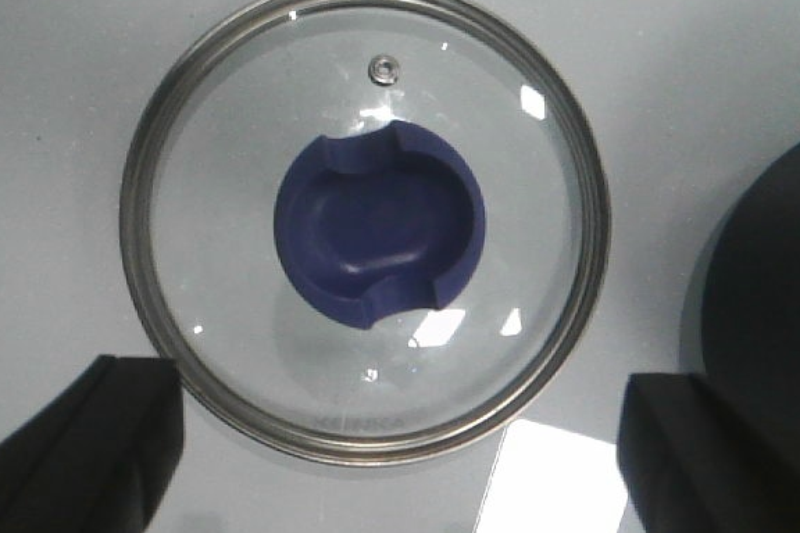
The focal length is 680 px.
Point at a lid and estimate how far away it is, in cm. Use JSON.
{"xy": [367, 204], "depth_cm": 20.7}
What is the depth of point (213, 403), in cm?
24.3
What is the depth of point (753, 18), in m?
0.262
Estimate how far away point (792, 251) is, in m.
0.215
